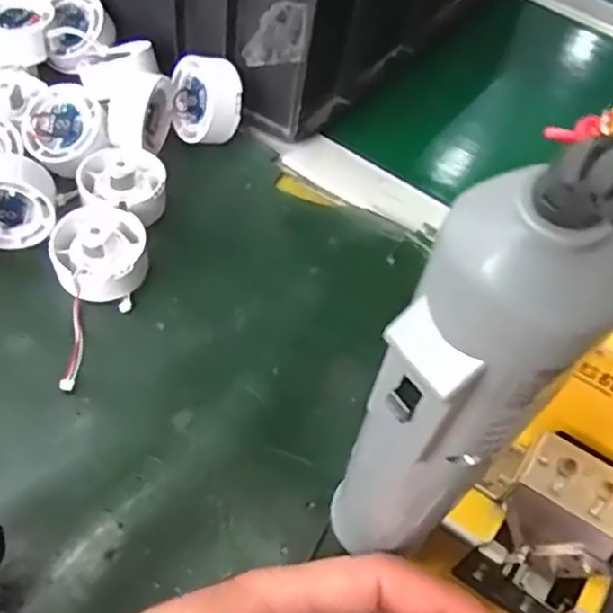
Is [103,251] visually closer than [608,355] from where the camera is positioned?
No

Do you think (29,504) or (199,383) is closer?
(29,504)

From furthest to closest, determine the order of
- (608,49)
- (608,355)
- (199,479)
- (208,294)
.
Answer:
(608,49) > (208,294) > (199,479) > (608,355)

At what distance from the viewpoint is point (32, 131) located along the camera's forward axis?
444mm

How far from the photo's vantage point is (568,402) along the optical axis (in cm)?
27.0

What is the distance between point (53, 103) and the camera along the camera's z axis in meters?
0.45

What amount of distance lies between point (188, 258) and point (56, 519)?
0.588 feet

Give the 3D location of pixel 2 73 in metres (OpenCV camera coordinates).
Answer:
(-0.217, -0.165, 0.484)

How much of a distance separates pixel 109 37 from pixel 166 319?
245 millimetres

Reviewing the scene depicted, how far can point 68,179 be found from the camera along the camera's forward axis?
44.0 centimetres

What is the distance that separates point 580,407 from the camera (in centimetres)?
26.9

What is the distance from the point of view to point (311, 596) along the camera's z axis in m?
0.21

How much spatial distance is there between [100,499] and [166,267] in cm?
15.4

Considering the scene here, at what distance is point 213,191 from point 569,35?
55.3 cm

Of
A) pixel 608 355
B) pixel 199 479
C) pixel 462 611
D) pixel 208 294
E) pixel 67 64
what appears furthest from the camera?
pixel 67 64

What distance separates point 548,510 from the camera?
0.25 metres

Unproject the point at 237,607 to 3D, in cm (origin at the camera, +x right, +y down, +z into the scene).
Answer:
(-2.1, 9.2, 20.3)

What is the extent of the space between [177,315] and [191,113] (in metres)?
0.15

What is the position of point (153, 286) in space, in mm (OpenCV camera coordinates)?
(-93, -12, 409)

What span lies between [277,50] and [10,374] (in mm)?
263

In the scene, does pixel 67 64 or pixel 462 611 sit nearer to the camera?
pixel 462 611

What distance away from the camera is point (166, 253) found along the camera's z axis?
0.43 metres

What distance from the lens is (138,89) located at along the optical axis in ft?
1.44
